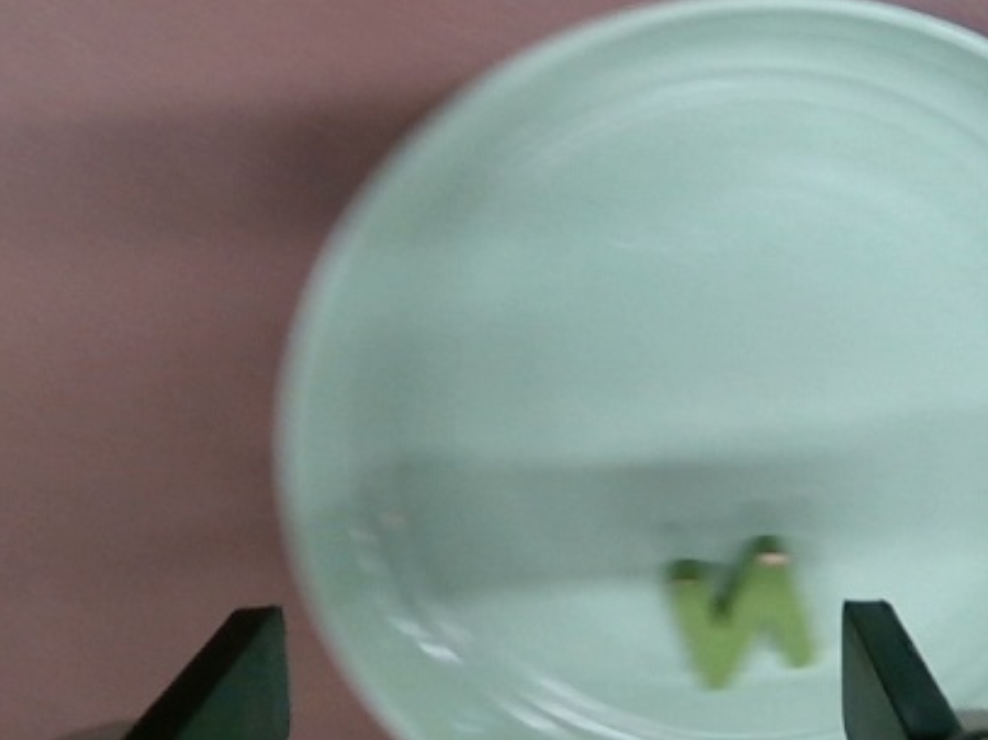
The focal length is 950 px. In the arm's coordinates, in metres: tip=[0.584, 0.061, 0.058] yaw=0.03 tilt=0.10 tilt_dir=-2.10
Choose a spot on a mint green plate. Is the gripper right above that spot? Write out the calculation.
Mint green plate: at (743, 266)
Where the gripper would land: (590, 483)
Error right in the image: about 0.035 m
Error up in the image: about 0.052 m
Image right, in the arm's axes = (cos(yaw), sin(yaw)) = (cos(0.03), sin(0.03)) = (1.000, 0.030)
Image up, in the arm's axes = (-sin(yaw), cos(yaw)) = (-0.030, 1.000)
Move = error right * image right + error up * image up = 0.035 * (1.000, 0.030) + 0.052 * (-0.030, 1.000) = (0.033, 0.053) m
Goal = tip + move = (0.584, 0.061) + (0.033, 0.053) = (0.617, 0.114) m
Length of the move = sqrt(0.033^2 + 0.053^2) = 0.062 m
Lined up (within 0.02 m)? 0.062 >= 0.02, so no
